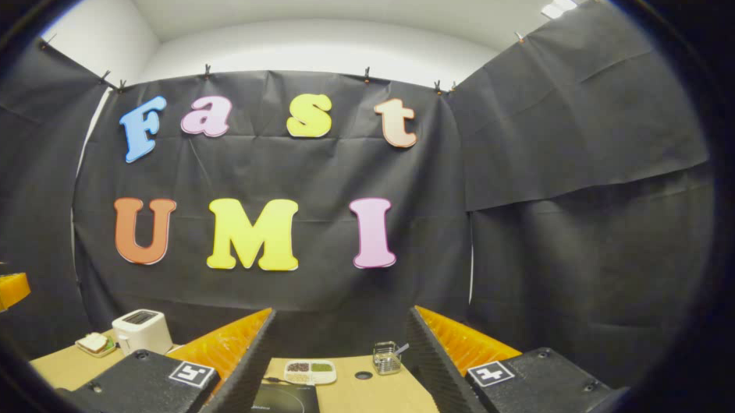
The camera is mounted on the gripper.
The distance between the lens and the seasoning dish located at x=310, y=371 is 24.3 in.
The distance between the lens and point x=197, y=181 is 34.5 in.
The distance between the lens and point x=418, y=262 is 42.5 in.
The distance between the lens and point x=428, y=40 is 69.8 in.
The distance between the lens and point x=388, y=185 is 45.0 in.
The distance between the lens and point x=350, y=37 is 57.5 in.
